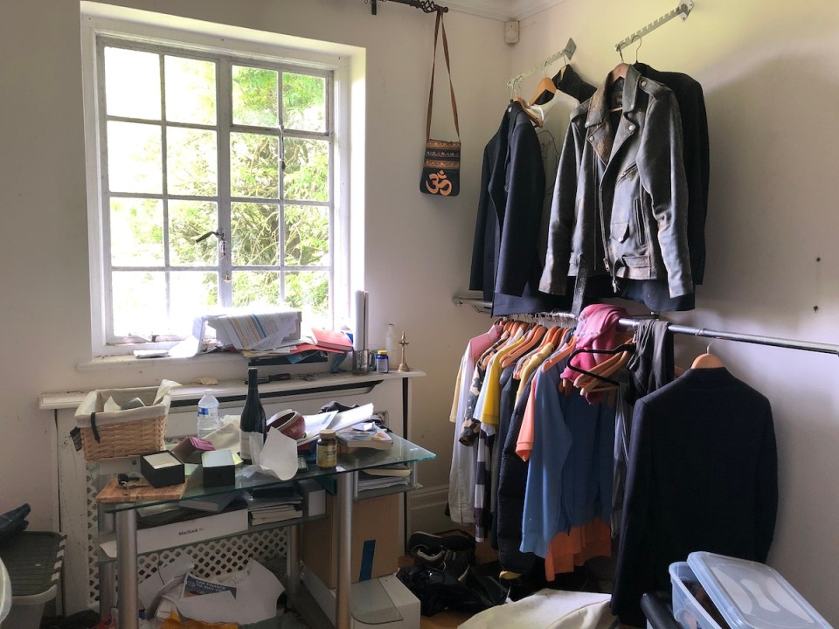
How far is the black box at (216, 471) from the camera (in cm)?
159.4
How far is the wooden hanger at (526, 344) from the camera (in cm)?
241.6
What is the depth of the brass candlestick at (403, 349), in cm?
277.7
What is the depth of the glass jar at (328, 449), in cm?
173.8
